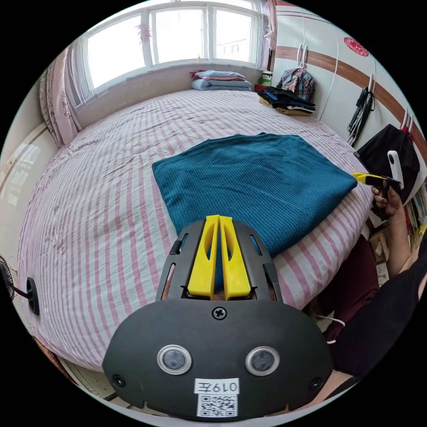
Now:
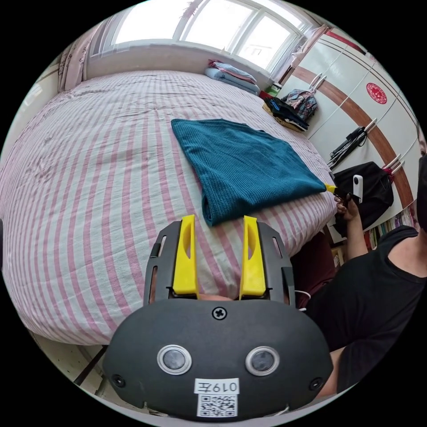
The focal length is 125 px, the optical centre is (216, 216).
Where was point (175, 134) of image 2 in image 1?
[157, 183]
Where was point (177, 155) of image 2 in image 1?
[160, 212]
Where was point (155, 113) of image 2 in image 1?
[139, 158]
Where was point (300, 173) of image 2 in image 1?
[320, 174]
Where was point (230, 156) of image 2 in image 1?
[221, 190]
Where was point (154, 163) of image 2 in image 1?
[140, 228]
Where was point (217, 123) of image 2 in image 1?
[203, 148]
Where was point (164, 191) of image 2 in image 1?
[151, 263]
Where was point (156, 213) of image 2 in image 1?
[146, 289]
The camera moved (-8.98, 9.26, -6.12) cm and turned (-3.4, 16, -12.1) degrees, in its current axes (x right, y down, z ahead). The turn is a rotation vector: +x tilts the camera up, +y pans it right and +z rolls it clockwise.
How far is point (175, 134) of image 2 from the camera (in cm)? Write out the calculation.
Same point in image 1: (157, 183)
Lens distortion: too large to triangulate
Estimated depth ≈ 30.3 cm
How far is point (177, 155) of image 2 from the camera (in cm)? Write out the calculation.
Same point in image 1: (160, 212)
Lens distortion: too large to triangulate
Estimated depth ≈ 27.8 cm
